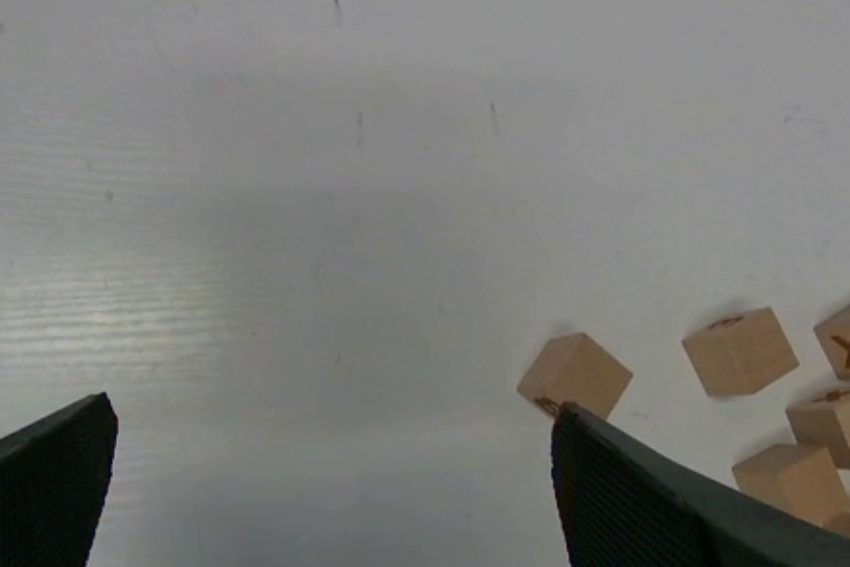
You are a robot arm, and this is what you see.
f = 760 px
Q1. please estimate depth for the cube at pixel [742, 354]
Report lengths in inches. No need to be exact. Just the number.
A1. 13

